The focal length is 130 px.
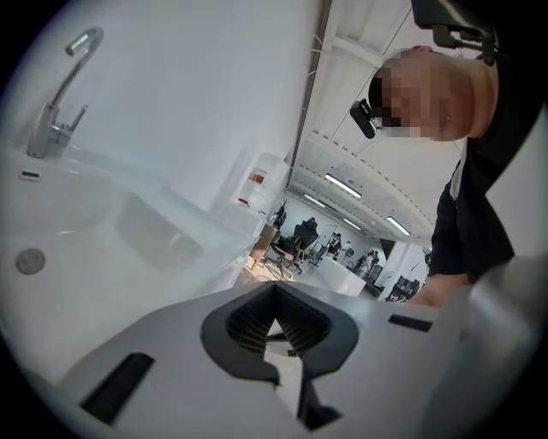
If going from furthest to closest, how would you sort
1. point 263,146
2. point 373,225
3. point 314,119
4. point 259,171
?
point 373,225
point 314,119
point 263,146
point 259,171

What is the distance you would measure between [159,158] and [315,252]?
538.6 centimetres

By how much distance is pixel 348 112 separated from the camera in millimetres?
1574

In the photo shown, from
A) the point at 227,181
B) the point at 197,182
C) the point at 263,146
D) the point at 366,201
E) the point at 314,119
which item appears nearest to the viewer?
the point at 197,182

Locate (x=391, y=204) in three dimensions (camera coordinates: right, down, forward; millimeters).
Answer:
(3642, -473, 3158)

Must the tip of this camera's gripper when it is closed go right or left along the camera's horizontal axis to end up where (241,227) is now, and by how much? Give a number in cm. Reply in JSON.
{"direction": "left", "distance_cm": 24.1}

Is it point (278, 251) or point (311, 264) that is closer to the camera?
point (278, 251)

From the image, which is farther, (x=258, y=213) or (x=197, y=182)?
(x=258, y=213)

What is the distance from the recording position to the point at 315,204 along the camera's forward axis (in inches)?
234.28

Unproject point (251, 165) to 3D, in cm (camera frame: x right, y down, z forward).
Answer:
(-25.1, -60.9, 135.8)

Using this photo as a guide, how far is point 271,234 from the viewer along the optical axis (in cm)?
191.2

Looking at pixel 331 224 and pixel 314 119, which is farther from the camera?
pixel 331 224

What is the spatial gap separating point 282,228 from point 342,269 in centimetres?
308.2

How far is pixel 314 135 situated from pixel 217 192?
2633 mm

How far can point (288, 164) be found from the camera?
418.5 centimetres

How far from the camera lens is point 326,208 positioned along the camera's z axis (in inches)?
231.01

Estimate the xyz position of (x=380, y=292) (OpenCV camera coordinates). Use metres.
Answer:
(4.744, 3.253, 4.306)

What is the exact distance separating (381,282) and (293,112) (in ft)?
23.861

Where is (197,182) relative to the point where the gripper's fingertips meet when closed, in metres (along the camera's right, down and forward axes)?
(-0.488, -0.289, 0.614)

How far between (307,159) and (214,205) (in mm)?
3623

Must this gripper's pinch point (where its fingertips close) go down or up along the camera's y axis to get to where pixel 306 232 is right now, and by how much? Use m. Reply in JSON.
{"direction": "down", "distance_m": 0.219}

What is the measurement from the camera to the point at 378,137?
1643mm

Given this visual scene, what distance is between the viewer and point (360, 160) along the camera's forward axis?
2.455 metres

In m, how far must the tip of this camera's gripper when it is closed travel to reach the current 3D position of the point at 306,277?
3.384

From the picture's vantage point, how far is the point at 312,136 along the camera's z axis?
2.520m

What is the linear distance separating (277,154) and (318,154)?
67.01 inches

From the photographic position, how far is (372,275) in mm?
5072
